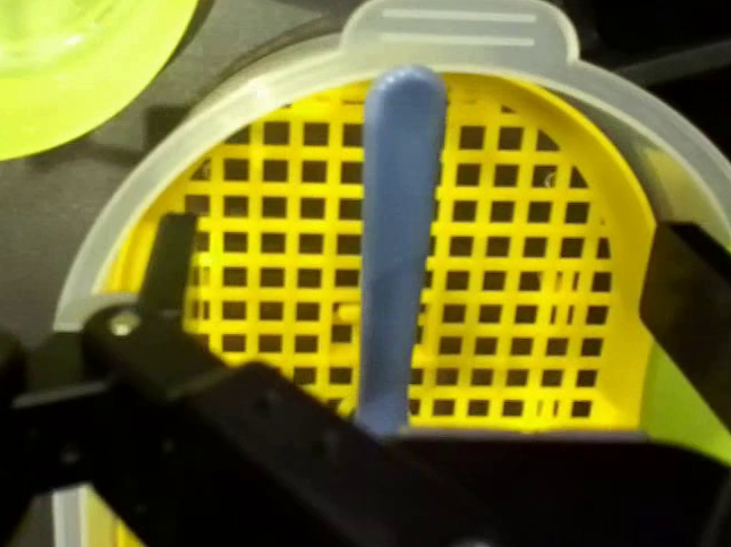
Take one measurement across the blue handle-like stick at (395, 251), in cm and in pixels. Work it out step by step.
True size: about 1.5 cm
Endpoints: (362, 249), (427, 253)
Size in the image = sqrt((427 - 362)^2 + (253 - 249)^2) = 65 px
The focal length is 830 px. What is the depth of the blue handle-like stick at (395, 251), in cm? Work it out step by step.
Depth = focal length * true size / size in the image = 830 * 1.5 / 65 = 19.2 cm
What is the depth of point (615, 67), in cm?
24.2
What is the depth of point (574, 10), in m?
0.24
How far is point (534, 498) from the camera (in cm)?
8.5
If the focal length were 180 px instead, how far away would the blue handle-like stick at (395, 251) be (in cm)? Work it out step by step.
Depth = focal length * true size / size in the image = 180 * 1.5 / 65 = 4.2 cm
